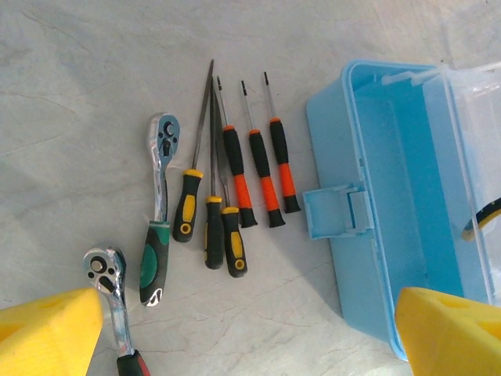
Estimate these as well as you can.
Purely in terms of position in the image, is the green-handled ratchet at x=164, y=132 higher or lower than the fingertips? Higher
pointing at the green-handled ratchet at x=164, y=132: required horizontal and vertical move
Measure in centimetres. Left by 6.6 centimetres; up by 0.4 centimetres
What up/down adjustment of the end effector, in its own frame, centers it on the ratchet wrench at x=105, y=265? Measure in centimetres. Down by 7.3 centimetres
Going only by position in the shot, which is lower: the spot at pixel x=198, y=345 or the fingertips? The spot at pixel x=198, y=345
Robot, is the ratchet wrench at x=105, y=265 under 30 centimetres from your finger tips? Yes
